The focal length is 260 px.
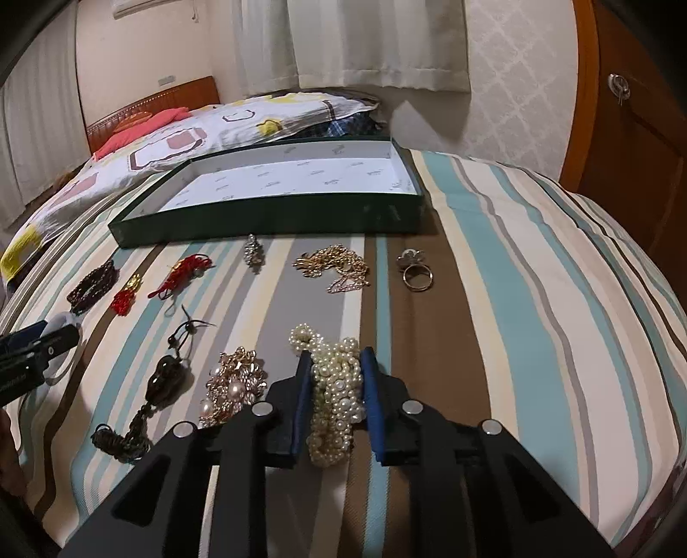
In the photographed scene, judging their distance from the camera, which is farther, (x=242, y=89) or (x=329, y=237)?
(x=242, y=89)

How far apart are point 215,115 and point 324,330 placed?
1074 millimetres

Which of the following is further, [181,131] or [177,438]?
[181,131]

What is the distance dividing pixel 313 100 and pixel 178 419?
1.065 meters

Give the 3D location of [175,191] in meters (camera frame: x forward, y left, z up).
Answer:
(0.328, 0.245, 0.158)

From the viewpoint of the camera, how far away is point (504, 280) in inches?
6.41

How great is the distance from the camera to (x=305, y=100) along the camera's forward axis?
815mm

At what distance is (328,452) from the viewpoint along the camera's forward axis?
0.310 feet

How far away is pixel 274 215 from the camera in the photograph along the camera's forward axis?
20.1 cm

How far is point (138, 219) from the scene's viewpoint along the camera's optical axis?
203 mm

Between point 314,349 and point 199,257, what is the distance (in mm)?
136

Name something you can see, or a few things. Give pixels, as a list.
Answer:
- pearl strand [335,386]

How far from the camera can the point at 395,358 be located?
130 mm

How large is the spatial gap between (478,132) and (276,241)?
81.1 cm

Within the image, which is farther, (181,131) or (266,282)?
(181,131)

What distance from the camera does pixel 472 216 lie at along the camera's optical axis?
0.224 metres

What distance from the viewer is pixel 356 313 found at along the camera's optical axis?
6.00 inches

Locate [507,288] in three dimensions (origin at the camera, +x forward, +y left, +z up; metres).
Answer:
(0.157, -0.122, 0.004)
